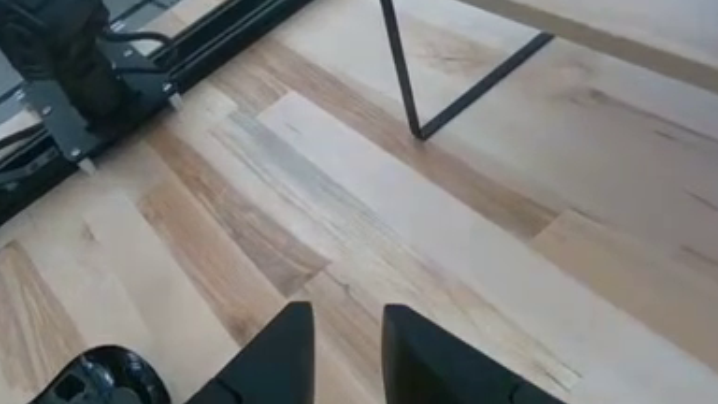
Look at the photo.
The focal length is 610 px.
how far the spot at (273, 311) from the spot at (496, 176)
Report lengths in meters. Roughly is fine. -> 0.18 m
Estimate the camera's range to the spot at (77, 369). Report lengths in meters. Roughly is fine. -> 0.36 m
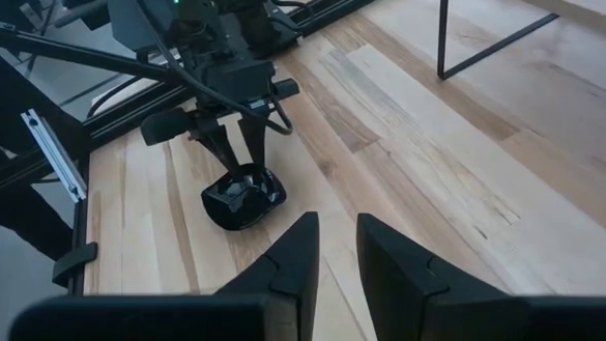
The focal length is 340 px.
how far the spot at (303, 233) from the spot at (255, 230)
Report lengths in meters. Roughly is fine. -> 0.30 m
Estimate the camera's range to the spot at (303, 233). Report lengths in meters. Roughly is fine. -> 0.09 m
